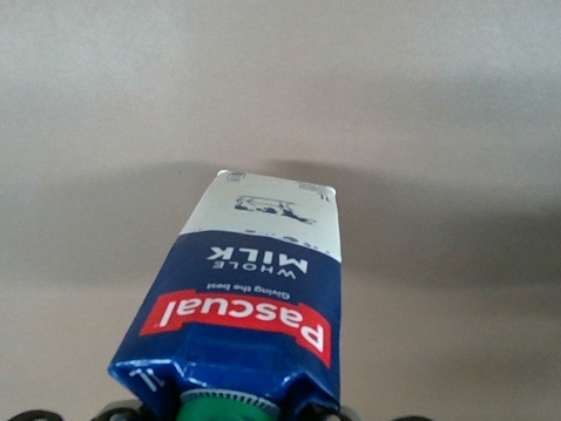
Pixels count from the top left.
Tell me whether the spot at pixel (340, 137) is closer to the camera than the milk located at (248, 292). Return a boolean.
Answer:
False
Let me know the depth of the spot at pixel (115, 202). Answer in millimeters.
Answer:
370 mm.
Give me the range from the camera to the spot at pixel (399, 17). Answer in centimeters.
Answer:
33.0 cm.
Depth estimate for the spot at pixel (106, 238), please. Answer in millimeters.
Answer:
379 mm.
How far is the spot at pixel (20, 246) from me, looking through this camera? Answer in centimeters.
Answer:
38.1 cm.
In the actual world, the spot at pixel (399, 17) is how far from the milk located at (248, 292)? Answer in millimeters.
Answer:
265 mm.
